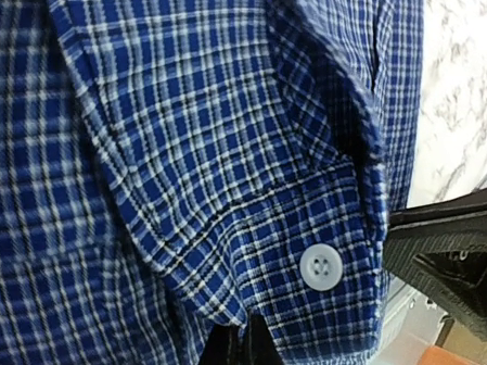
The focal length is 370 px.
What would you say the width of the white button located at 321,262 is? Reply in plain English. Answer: The white button located at 321,262: about 0.5 inches.
